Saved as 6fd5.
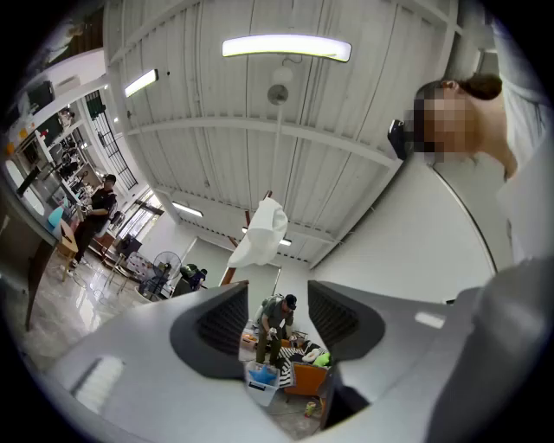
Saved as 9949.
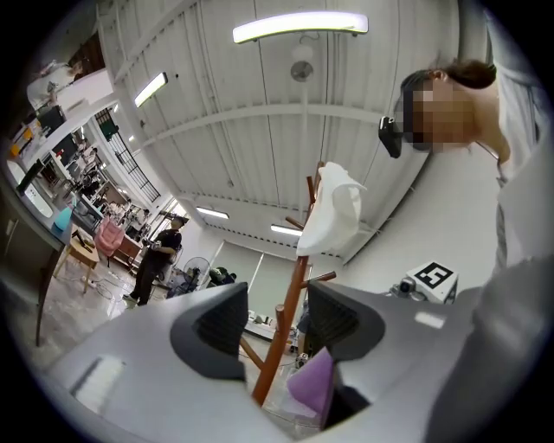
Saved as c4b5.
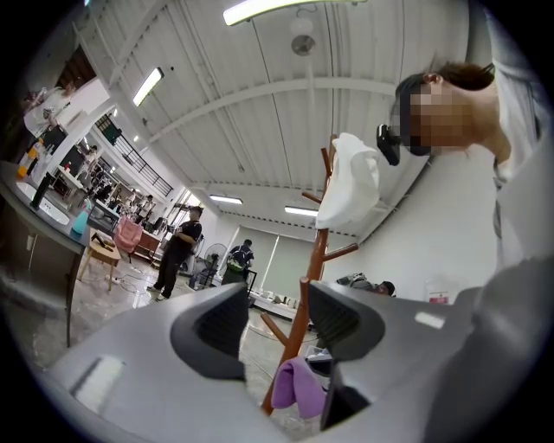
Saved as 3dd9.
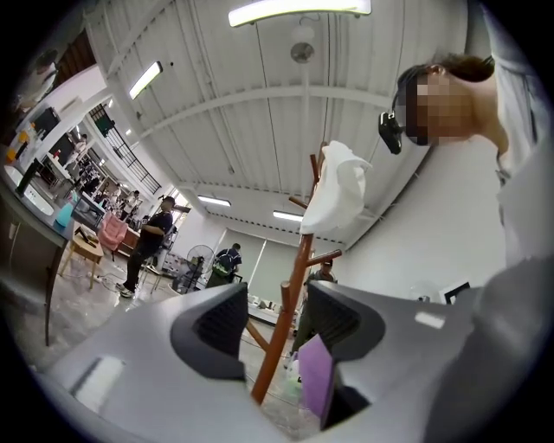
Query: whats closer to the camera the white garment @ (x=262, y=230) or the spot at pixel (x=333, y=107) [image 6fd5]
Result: The white garment @ (x=262, y=230).
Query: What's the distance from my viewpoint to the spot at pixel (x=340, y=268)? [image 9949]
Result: Approximately 3.77 m.
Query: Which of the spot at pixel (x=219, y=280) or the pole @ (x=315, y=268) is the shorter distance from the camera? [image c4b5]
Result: The pole @ (x=315, y=268).
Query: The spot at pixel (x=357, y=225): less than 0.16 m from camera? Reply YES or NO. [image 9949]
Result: NO.
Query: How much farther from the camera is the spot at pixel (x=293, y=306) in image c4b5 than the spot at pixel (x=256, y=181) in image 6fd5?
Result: 0.99 m.
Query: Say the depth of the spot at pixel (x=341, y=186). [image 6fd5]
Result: Approximately 1.88 m.
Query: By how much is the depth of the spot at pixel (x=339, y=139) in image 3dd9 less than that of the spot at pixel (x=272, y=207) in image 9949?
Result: 1.34 m.
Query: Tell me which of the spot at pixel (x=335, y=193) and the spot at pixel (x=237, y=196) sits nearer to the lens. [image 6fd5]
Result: The spot at pixel (x=335, y=193).
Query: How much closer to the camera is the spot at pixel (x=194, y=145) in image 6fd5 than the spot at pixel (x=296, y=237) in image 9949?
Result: 1.67 m.
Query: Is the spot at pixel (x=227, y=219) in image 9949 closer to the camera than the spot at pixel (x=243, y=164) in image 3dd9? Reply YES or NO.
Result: NO.
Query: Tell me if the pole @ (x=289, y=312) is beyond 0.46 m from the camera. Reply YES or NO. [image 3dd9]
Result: NO.
